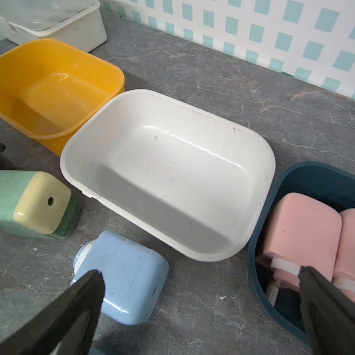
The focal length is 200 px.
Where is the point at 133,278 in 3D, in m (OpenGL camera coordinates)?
(-0.035, -0.076, -0.169)

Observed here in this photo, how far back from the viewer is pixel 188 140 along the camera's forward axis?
0.328 m

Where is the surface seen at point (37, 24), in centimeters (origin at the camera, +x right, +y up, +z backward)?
(-25.9, 26.8, -39.6)

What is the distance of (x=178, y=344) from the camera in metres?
0.209

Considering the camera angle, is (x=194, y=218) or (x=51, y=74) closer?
(x=194, y=218)

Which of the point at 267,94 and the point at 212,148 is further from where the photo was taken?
the point at 267,94

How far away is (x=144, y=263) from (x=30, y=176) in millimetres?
158

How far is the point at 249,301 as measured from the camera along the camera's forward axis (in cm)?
21.7

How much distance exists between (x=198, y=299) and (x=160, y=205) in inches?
4.61

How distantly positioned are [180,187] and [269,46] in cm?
35.9

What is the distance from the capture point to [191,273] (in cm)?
23.8

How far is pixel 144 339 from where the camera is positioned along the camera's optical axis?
0.705ft

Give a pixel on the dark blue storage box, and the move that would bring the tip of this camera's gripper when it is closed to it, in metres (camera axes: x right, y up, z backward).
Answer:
(319, 174), offset (0.159, 0.051, -0.124)

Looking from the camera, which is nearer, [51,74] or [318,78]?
[318,78]

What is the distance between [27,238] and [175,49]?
1.461 ft

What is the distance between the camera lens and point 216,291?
225 millimetres

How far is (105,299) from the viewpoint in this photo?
0.543ft

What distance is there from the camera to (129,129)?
1.146ft
